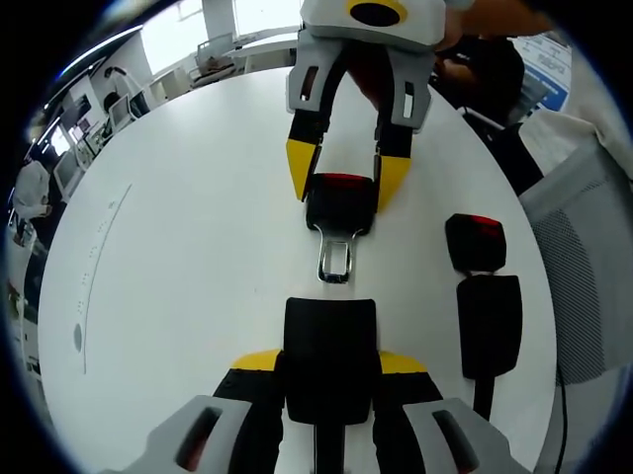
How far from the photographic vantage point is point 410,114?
11.3cm

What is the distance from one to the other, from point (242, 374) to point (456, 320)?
0.466 ft

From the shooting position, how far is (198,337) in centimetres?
12.1

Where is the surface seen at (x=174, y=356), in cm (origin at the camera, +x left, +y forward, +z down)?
(11.4, 11.2, 7.9)

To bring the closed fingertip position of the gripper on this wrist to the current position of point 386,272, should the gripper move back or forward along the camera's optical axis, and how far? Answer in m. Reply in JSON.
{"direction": "forward", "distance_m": 0.029}

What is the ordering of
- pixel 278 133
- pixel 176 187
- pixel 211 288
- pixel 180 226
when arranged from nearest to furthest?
pixel 211 288 < pixel 180 226 < pixel 176 187 < pixel 278 133

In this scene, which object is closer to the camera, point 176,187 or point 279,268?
point 279,268

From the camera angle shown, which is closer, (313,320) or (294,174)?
(313,320)

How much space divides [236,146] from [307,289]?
0.626 feet

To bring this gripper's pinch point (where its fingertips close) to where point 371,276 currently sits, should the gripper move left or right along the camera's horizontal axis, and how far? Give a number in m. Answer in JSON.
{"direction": "right", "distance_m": 0.028}

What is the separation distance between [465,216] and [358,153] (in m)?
0.12

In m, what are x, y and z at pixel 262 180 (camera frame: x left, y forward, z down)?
(0.059, 0.183, -0.067)

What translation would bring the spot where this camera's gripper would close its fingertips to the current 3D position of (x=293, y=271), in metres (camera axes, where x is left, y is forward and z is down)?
(0.026, 0.029, -0.045)

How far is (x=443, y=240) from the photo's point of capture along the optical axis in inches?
6.13

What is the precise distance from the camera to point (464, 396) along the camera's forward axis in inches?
3.98

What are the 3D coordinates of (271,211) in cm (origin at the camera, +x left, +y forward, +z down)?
(4.5, 16.7, -3.3)

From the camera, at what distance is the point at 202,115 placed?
268mm

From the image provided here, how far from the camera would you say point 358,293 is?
0.452 ft

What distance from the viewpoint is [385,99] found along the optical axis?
0.375 feet

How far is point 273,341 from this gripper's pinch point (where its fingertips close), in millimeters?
38

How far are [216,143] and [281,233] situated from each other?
0.575ft

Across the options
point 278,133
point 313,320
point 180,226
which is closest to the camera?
point 313,320

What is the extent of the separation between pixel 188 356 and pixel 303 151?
170 mm

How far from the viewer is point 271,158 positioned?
197mm

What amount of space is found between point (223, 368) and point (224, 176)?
0.581 feet

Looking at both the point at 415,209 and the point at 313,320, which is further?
the point at 415,209

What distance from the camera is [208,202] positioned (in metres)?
0.17
